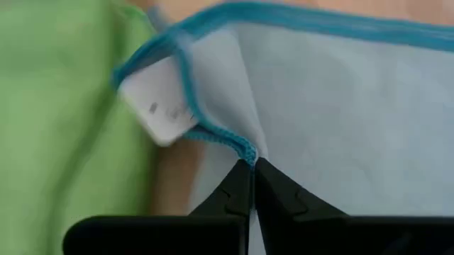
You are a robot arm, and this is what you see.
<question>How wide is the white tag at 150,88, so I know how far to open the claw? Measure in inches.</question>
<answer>1.0 in.</answer>
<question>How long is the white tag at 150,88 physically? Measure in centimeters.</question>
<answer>3.9 cm.</answer>
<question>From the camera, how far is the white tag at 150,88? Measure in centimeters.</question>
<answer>11.7 cm.</answer>
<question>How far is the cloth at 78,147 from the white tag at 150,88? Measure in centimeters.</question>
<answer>5.5 cm.</answer>
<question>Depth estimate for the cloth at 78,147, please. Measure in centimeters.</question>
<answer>12.8 cm.</answer>
